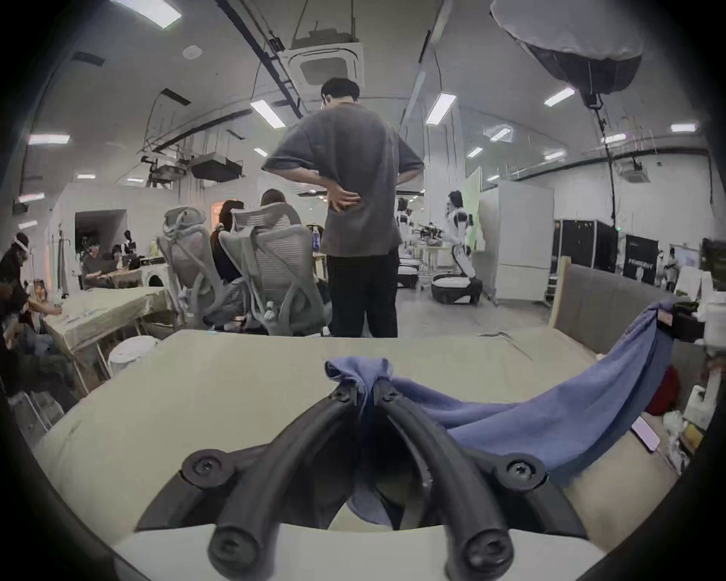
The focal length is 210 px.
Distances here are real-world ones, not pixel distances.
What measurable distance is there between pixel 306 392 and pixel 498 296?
3.088m

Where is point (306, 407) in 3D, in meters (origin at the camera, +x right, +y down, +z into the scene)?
(-0.143, 0.294, 0.480)

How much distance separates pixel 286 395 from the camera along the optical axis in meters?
0.519

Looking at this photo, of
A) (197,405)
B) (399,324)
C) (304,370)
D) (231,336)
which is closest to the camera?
(197,405)

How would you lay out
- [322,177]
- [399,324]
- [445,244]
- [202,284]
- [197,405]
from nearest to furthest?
[197,405], [322,177], [202,284], [399,324], [445,244]

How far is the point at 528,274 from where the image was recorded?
2.574 metres

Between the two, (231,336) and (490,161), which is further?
(490,161)

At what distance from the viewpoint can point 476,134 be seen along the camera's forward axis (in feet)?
15.395

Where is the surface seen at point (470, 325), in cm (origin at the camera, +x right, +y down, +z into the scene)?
(116.1, 37.1, 213.2)

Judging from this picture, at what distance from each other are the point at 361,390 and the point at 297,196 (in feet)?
20.532

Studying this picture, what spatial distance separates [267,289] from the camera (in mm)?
1025

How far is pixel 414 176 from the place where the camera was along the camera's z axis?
0.971 meters

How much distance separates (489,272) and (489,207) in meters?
1.026

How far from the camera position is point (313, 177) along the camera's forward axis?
71.1 centimetres

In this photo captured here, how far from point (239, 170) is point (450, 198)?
19.458ft

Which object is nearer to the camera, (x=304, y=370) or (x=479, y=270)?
(x=304, y=370)

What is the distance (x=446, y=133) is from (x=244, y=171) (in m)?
5.883

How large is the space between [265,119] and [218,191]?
3275 mm

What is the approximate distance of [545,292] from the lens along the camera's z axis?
8.409 ft

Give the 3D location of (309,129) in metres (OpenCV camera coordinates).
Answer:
(-0.195, -0.580, 0.616)

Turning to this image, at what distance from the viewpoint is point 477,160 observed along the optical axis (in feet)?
16.419

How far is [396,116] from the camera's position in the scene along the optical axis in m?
4.632

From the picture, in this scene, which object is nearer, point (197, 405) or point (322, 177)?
point (197, 405)
